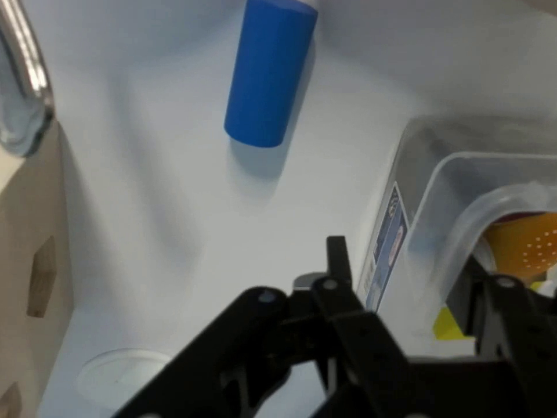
greater camera distance (the spot at pixel (34, 25), the spot at pixel (203, 378)) = spot at pixel (34, 25)
depth offset the spot at pixel (463, 101) relative to the spot at pixel (521, 336) (centimeters) = 14.0
distant one of the spot at pixel (351, 162), the spot at pixel (102, 90) = spot at pixel (351, 162)
